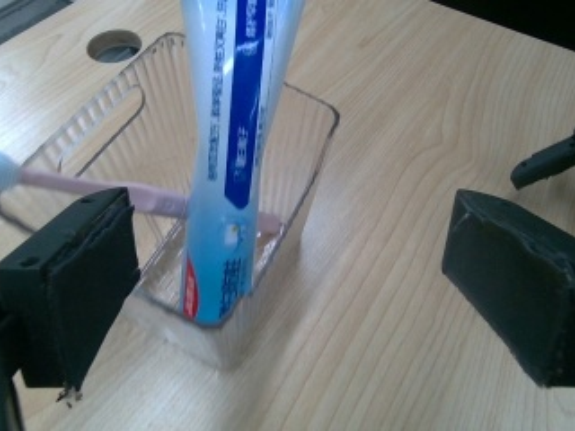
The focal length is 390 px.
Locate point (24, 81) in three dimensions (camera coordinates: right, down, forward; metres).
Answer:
(-0.223, -0.113, 0.316)

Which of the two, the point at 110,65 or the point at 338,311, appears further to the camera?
the point at 110,65

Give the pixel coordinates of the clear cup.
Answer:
(248,300)

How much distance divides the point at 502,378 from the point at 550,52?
1.056 feet

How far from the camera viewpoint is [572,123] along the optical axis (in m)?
0.33

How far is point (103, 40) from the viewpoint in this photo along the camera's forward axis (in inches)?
14.11

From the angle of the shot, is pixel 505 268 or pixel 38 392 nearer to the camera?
pixel 505 268

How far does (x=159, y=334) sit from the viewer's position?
0.700ft

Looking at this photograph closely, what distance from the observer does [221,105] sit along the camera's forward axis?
0.14m

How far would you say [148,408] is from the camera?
0.20 m

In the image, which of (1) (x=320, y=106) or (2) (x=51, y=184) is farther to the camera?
(1) (x=320, y=106)

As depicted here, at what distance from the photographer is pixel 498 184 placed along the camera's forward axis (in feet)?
0.97

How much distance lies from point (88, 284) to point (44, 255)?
0.01 m

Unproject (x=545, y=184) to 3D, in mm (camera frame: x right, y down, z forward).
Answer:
(191, -23, 298)

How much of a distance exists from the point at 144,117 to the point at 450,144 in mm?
231

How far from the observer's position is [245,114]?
14.5 cm

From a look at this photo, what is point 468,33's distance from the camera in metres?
0.39

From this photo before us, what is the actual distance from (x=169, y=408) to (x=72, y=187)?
0.12m
